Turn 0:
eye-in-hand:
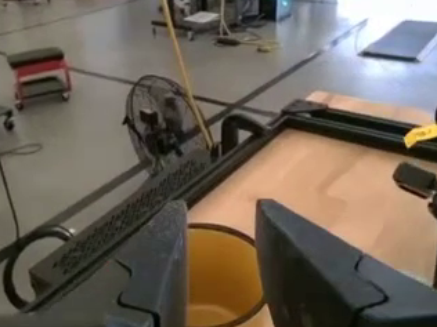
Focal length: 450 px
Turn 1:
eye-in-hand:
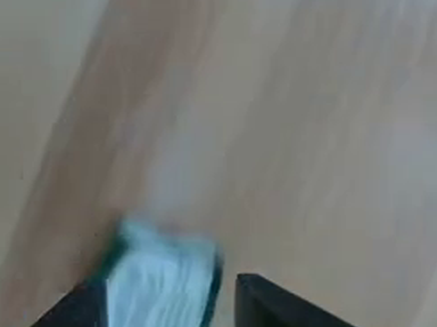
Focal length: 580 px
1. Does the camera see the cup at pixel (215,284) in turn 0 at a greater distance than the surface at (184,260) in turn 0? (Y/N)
Y.
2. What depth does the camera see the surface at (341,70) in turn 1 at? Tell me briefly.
About 0.19 m from the camera.
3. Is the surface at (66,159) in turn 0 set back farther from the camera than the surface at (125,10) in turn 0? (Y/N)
N.
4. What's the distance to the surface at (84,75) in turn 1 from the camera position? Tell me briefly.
0.14 m from the camera.
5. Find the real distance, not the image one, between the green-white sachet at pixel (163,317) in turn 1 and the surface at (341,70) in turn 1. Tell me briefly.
Straight line: 0.09 m.
